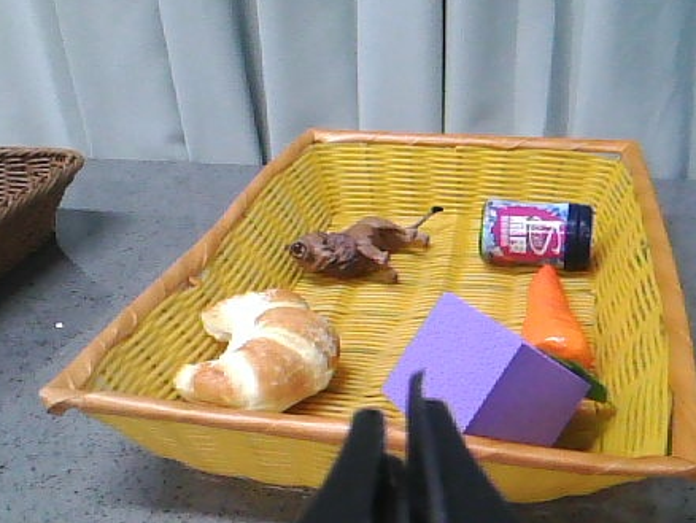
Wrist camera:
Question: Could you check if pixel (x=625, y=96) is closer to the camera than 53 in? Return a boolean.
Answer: True

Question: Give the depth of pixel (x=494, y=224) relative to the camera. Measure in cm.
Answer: Roughly 55.5 cm.

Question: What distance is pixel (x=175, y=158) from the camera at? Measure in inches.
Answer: The depth is 34.2 in.

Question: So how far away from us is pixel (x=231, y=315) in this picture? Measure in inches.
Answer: The camera is 18.0 in from pixel (x=231, y=315).

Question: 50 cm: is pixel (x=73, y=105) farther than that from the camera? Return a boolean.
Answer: True

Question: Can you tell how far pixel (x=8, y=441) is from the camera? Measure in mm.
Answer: 447 mm, roughly.

